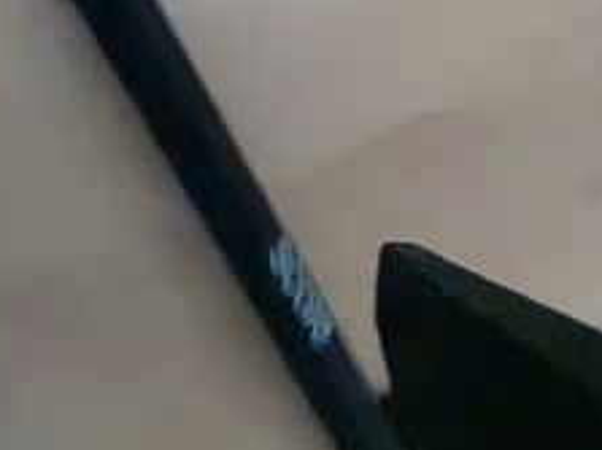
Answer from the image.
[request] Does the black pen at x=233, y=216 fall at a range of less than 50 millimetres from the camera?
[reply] No
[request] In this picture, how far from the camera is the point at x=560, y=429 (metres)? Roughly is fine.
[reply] 0.08 metres
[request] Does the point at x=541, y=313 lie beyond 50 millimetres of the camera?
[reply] Yes
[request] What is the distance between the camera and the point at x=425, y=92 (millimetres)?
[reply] 139 millimetres
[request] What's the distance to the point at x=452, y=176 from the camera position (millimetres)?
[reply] 146 millimetres
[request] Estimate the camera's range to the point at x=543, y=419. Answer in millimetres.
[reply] 81 millimetres
